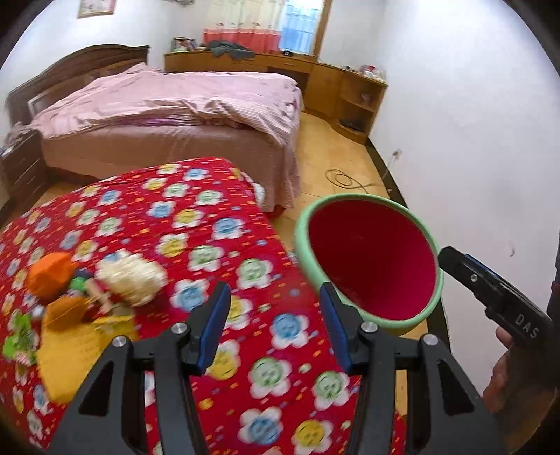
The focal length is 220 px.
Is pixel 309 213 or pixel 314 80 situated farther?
pixel 314 80

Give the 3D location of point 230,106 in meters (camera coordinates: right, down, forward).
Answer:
(-0.185, -0.483, 0.720)

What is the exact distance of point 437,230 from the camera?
94.5cm

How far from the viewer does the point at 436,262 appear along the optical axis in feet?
0.904

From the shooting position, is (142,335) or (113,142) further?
(113,142)

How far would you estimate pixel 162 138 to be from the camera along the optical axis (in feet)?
2.527

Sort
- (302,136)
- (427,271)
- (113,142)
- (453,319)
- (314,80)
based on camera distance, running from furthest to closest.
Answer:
(314,80), (302,136), (113,142), (453,319), (427,271)

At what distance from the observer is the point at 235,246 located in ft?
0.832

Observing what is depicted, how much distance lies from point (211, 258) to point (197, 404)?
0.524 ft

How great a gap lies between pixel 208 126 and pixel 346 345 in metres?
0.901

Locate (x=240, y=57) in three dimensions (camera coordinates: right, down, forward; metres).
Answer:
(-0.529, -2.441, 2.270)

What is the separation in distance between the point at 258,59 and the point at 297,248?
3.173 metres

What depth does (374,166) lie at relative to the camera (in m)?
1.909

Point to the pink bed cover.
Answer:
(182, 98)

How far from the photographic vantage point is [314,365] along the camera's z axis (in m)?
0.172

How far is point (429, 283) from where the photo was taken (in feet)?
0.899

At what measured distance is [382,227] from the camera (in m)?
0.378

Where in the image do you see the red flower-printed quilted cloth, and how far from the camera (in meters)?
(196, 245), 0.248 meters

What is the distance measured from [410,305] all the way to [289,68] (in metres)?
3.139
